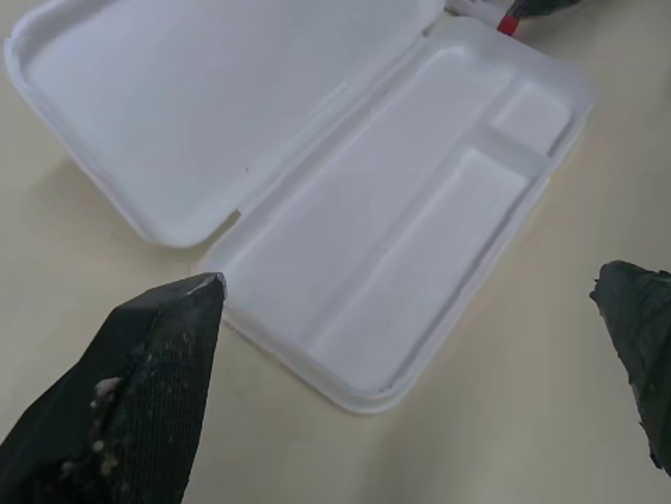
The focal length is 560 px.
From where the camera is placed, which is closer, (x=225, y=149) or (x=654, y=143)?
(x=225, y=149)

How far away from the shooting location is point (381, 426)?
7.48 inches

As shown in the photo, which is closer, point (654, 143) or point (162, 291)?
point (162, 291)

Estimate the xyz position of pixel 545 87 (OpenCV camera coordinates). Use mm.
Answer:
(107, -84, 275)

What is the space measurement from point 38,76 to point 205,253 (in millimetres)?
81

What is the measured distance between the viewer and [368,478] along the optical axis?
0.18m

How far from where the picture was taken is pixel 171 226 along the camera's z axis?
0.642 ft

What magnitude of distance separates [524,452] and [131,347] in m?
0.16

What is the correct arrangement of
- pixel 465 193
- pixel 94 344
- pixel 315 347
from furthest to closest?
pixel 465 193
pixel 315 347
pixel 94 344

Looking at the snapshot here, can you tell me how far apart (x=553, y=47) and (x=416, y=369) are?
0.21 metres

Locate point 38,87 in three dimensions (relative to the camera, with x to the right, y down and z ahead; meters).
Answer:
(-0.085, -0.047, 0.163)

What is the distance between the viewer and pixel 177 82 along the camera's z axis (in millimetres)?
190

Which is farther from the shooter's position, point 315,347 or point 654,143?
point 654,143

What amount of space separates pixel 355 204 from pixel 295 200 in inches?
0.98

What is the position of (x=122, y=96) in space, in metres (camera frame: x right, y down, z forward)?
(-0.067, -0.049, 0.178)

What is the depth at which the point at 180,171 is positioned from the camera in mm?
195

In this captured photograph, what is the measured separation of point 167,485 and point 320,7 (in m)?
0.20

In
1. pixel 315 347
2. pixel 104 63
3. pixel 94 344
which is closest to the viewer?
pixel 94 344

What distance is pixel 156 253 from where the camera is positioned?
21.5cm

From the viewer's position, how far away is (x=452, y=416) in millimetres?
193

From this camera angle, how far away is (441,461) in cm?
18.6

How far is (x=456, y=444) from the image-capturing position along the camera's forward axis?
189mm
